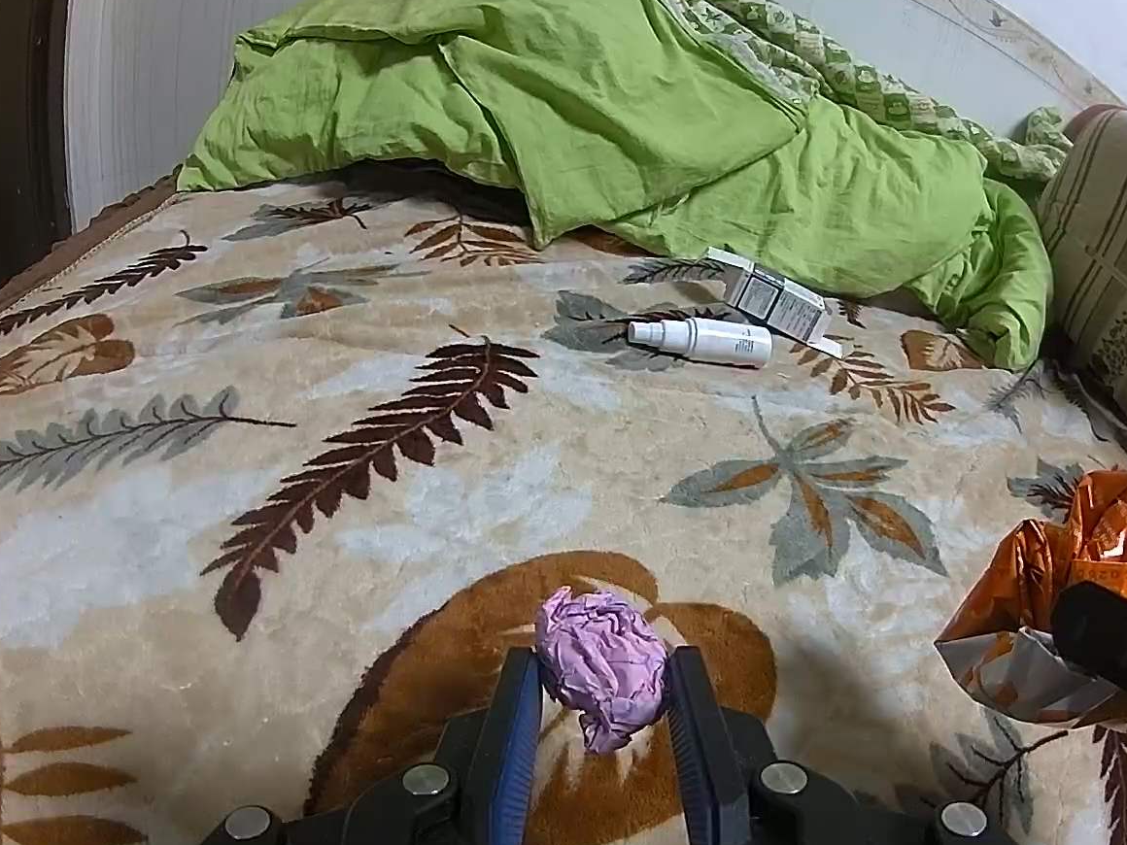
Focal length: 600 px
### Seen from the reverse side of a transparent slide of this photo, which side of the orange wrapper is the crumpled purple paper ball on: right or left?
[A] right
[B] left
A

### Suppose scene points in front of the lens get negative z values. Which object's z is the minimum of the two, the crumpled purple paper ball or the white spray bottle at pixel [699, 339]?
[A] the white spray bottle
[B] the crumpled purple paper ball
A

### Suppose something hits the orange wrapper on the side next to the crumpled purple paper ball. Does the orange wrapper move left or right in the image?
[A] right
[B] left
A

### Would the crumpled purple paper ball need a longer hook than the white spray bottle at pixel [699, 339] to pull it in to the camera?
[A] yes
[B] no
B

